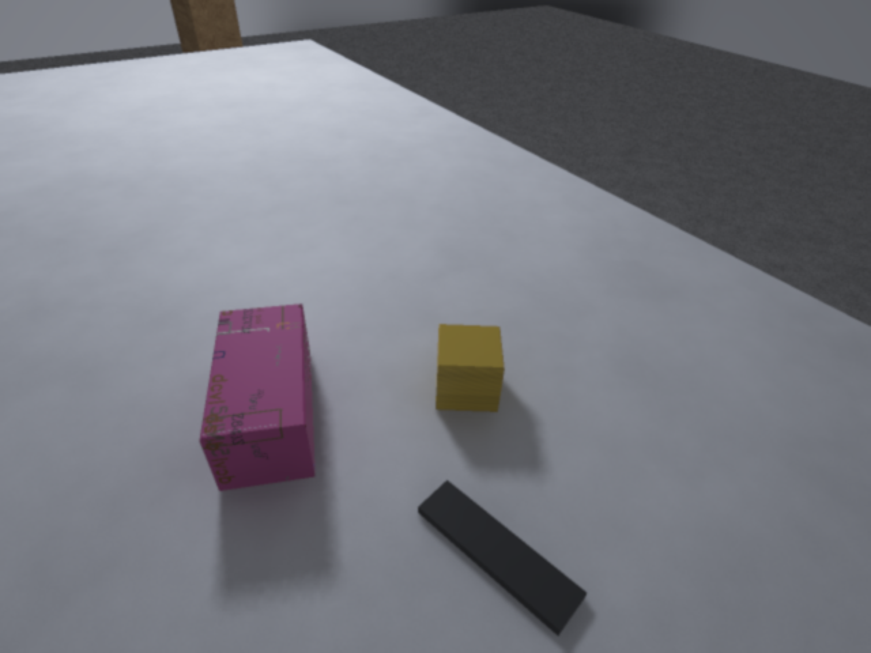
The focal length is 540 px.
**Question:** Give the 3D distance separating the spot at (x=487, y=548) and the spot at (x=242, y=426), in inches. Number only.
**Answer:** 4.0

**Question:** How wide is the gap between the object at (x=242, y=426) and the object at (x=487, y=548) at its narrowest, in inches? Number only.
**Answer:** 1.8

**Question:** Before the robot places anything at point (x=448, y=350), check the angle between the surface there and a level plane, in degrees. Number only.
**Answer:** 0

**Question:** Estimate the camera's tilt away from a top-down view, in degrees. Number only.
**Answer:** 50

